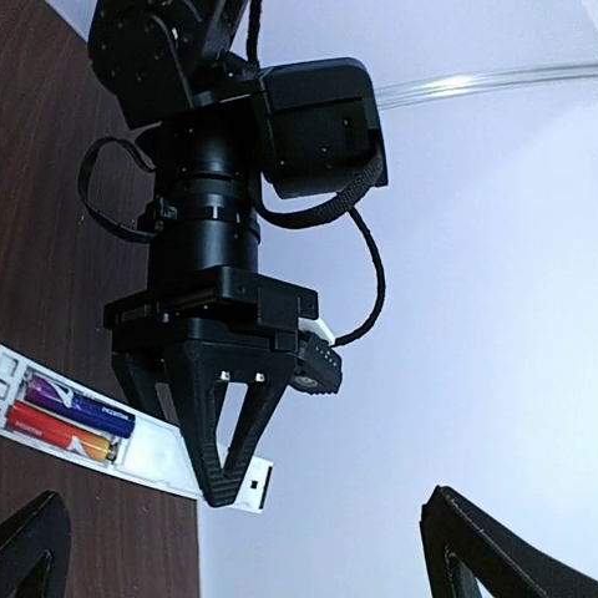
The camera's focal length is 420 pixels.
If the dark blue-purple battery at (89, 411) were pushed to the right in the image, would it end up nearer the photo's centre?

Yes.

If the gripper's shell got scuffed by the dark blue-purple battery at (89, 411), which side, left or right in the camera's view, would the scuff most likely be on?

Left.

